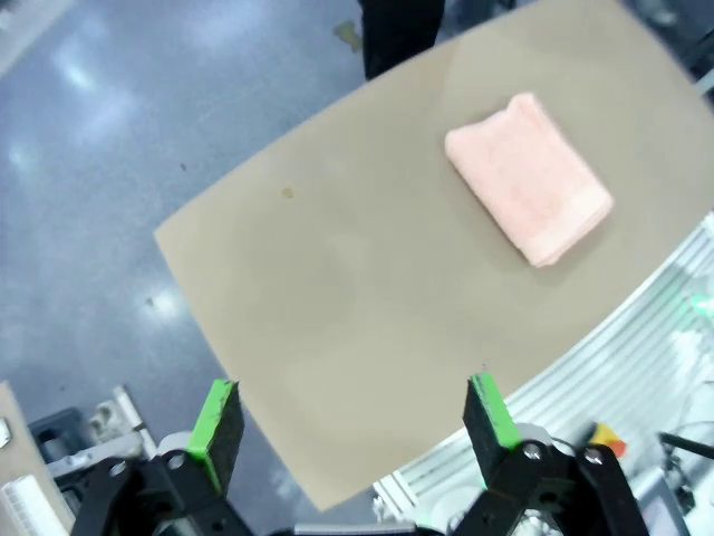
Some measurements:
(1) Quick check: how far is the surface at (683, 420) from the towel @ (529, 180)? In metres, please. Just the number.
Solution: 0.719
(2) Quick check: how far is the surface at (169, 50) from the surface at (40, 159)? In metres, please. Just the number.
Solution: 1.009
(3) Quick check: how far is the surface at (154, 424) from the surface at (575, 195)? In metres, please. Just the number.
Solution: 1.786
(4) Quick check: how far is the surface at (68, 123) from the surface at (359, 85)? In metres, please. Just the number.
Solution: 1.702
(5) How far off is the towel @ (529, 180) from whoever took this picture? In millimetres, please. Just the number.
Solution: 592
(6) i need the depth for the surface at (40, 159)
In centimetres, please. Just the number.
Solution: 182.0
